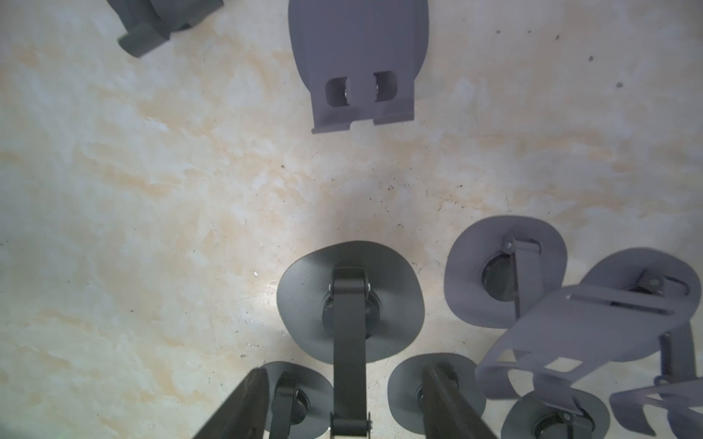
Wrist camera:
<question>Along the viewing direction, how far away is the surface at 100,418? Round it. Don't use digits.</question>
<answer>Twenty-six centimetres</answer>
<question>Kindly provide the distance between the surface at 100,418 and the surface at 174,100. Round it. Don't use digits.</question>
<answer>Thirty-two centimetres</answer>
<question>How much distance separates the camera from the surface at 260,333? Round it. Don't use digits.</question>
<answer>Twenty-two centimetres</answer>
<question>Please estimate how far the surface at 445,52 lies from the surface at 592,388. Round it. Don't use digits.</question>
<answer>Twenty-seven centimetres</answer>
